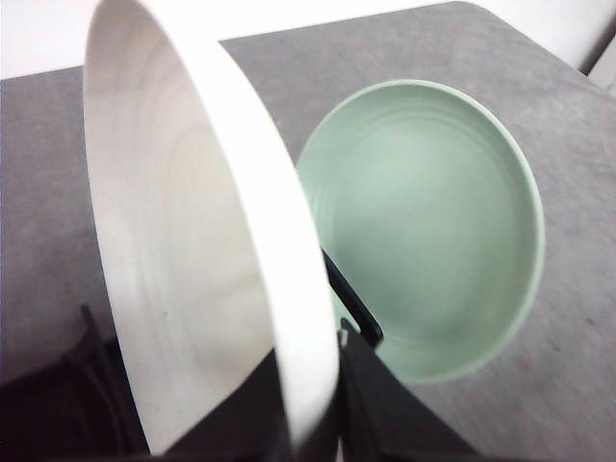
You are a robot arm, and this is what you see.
the green plate located at <433, 221> depth (from camera) = 30.1 cm.
the green plate located at <433, 221> / pixel <193, 372> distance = 18.1 cm.
pixel <193, 372> camera range = 21.1 cm.
farther of pixel <365, 268> and pixel <351, 70> = Pixel <351, 70>.
which farther pixel <482, 180> or pixel <45, 46> = Pixel <45, 46>.
real distance pixel <351, 70> to pixel <421, 54> = 12.8 cm.
pixel <591, 90> distance to camera = 66.4 cm.
